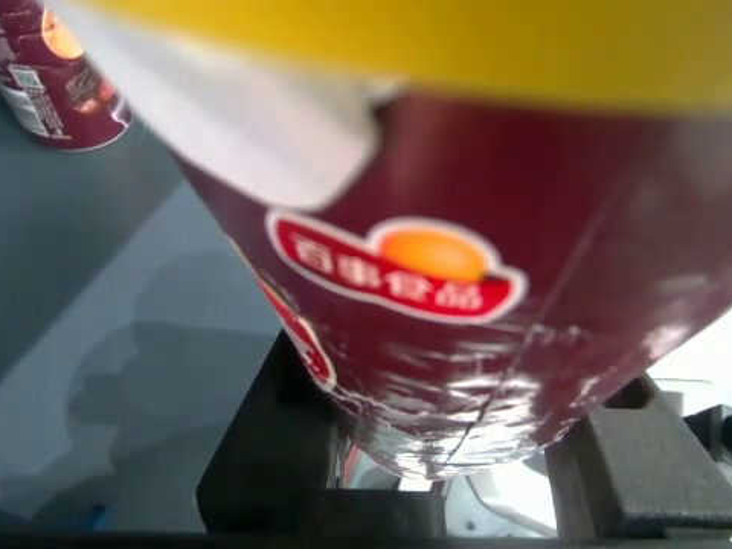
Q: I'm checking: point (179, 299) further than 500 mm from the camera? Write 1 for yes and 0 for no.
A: 0
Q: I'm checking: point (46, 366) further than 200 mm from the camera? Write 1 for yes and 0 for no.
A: 1
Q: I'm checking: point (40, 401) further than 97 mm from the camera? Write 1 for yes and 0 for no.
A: 1
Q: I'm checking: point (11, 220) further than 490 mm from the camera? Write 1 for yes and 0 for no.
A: 0
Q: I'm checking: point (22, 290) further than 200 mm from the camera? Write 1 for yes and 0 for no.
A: 1
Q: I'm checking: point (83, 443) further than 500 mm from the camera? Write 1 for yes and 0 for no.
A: 0
